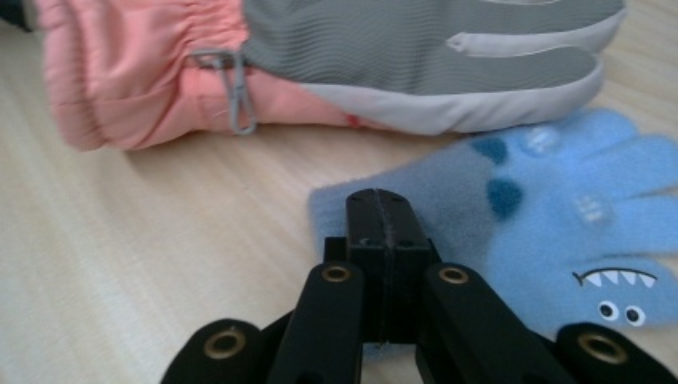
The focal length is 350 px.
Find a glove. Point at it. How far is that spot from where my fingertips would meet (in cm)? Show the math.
Where the fingertips would meet: pixel (365, 212), depth: about 11.2 cm
Glove: pixel (149, 79), depth: about 10.9 cm
Ahead = object depth - fingertip depth = 10.9 - 11.2 = -0.3 cm
Right of the fingertips: about -6.8 cm
Down from the fingertips: about -4.2 cm
Straight-line distance = sqrt(ahead^2 + right^2 + down^2) = sqrt((-0.3)^2 + (-6.8)^2 + (-4.2)^2) = 8.0 cm
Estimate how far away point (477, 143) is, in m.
0.116
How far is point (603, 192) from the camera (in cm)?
9.9
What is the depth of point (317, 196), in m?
0.130
